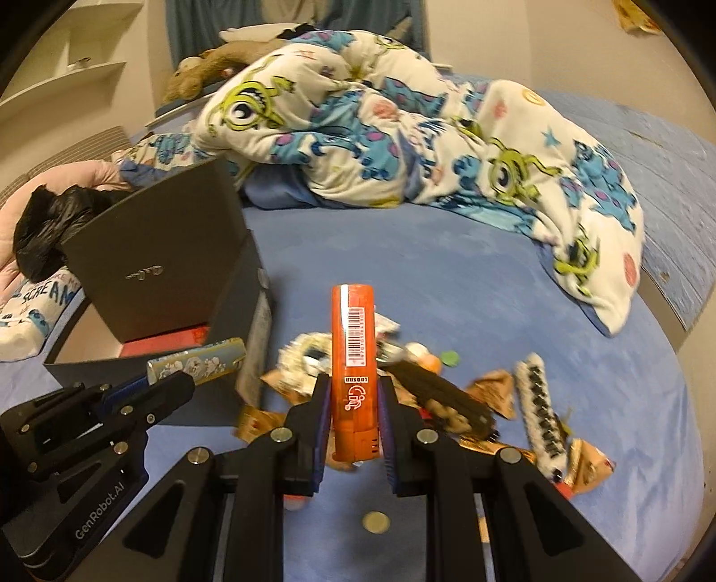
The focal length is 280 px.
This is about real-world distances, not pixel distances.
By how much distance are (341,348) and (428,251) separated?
0.390 meters

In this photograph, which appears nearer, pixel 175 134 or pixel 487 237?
pixel 487 237

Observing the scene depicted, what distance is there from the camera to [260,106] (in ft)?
1.574

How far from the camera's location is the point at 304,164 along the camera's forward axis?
58.7cm

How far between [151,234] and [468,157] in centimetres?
67.7

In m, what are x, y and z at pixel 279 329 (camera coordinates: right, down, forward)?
(-0.100, 0.028, 0.360)

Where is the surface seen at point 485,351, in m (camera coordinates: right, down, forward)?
(0.156, 0.051, 0.296)

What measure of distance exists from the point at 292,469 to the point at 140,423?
85mm

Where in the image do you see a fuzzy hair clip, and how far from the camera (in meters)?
(536, 398), 0.214 meters

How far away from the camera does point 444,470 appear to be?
0.198 feet

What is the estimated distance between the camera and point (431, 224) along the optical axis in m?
0.543

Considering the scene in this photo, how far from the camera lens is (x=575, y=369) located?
24.8 cm

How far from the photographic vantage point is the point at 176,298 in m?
0.328

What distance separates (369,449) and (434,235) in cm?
47.3

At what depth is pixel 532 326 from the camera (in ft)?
1.020

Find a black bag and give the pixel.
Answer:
(48, 224)

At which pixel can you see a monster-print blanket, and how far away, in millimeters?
(402,134), 557 millimeters

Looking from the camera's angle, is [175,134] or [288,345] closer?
[288,345]

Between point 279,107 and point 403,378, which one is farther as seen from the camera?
point 279,107

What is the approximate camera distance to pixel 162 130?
3.369ft

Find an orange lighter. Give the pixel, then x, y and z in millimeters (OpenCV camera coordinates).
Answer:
(354,357), at (0, 22, 121)
